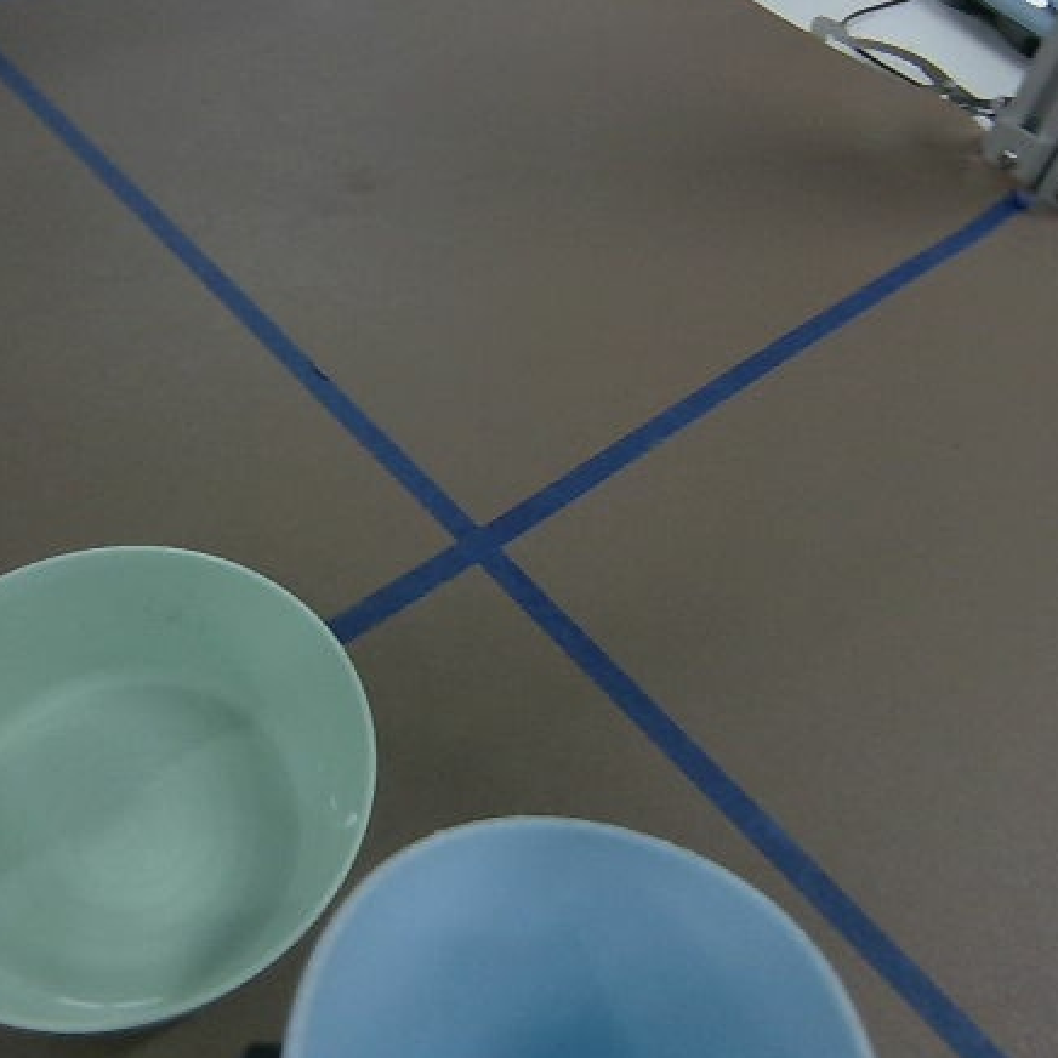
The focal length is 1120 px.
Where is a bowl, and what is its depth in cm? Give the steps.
Position in the image: (105, 777)
Opposite edges: (30, 565), (179, 1012)
Size in pixels = sqrt((179 - 30)^2 + (1012 - 565)^2) = 471 px
Real size ≈ 11.5 cm
Depth = focal length * real size / size in pixels = 1120 * 11.5 / 471 = 27.3 cm
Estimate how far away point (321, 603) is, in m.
0.35
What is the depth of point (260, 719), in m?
0.31
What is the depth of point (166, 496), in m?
0.37
